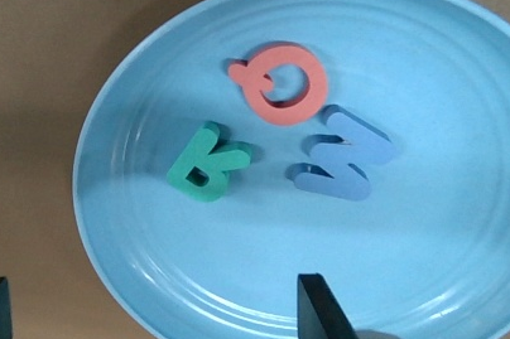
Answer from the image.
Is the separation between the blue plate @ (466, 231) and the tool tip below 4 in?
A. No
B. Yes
A. No
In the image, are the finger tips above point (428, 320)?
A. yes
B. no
A. yes
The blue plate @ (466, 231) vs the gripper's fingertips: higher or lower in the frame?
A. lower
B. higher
B. higher
